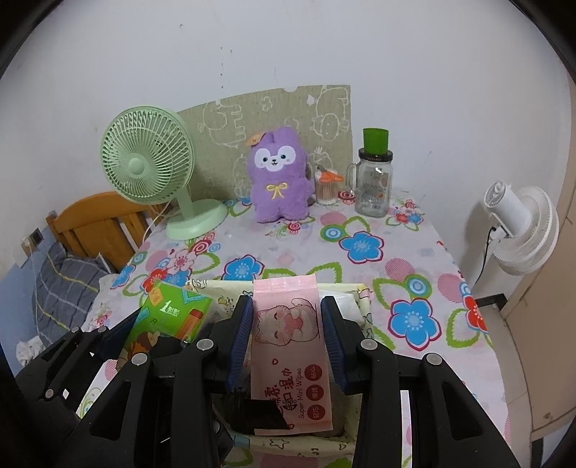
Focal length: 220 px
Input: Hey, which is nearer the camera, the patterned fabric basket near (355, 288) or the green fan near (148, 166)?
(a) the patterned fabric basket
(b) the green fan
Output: a
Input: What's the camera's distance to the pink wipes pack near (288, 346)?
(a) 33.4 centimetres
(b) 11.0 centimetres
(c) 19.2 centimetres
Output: b
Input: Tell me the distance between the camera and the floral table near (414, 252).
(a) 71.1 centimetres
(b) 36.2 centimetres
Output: b
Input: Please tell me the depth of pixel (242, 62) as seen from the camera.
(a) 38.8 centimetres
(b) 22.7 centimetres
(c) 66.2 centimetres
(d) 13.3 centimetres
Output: a
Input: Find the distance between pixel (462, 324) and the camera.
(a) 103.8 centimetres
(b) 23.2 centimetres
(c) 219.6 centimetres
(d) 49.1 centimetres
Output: b
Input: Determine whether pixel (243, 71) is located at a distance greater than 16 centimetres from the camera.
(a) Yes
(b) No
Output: a
